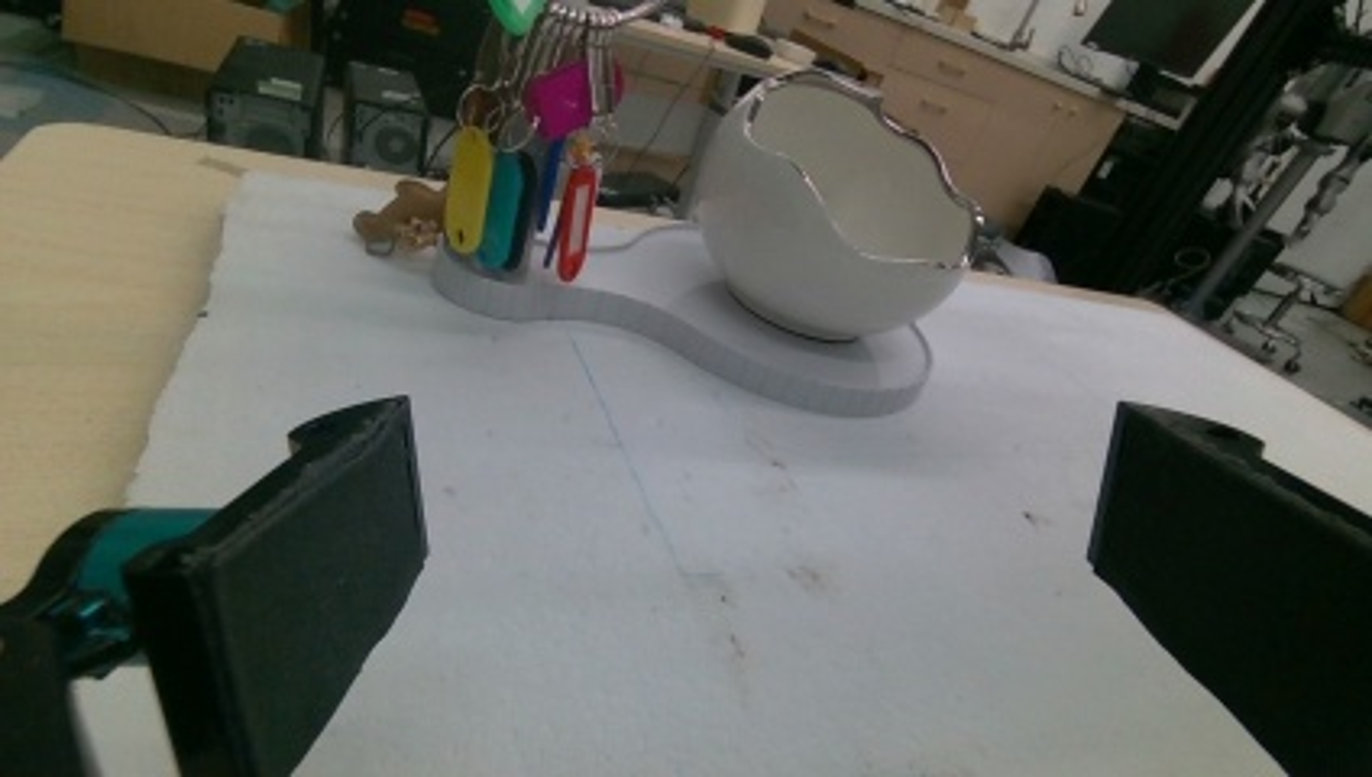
Please determine how far apart the white stand at pixel [648, 289] and the white bowl at pixel [813, 267] are. Reply in plain English. Answer: Straight-line distance, the white stand at pixel [648, 289] to the white bowl at pixel [813, 267]: 3.1 inches.
the white bowl at pixel [813, 267], width
Reply in plain English. Answer: The physical width of the white bowl at pixel [813, 267] comes out to 4.9 inches.
